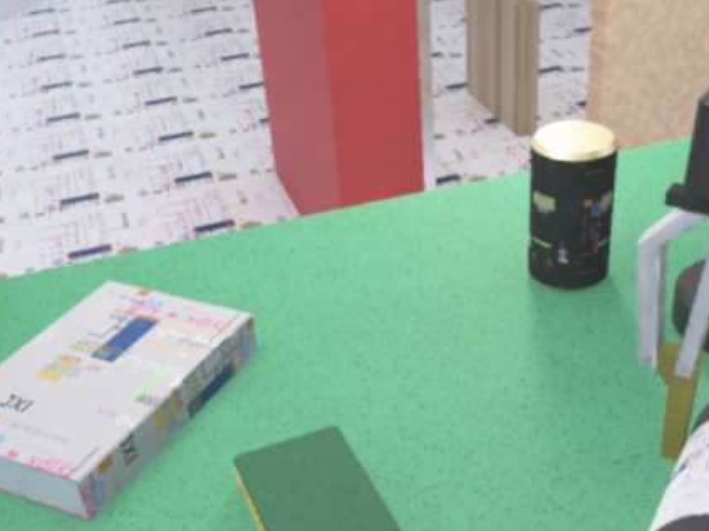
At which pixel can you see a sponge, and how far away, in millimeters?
(317, 511), 582 millimeters

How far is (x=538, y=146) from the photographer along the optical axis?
763 mm

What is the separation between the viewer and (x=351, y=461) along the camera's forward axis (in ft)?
2.02

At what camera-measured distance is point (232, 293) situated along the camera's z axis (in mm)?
844

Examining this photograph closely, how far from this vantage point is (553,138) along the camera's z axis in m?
0.77

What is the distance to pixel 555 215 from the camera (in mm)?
772

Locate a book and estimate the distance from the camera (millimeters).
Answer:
[91,397], 679 millimeters

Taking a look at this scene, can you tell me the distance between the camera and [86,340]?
739mm

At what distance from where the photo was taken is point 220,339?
728 mm
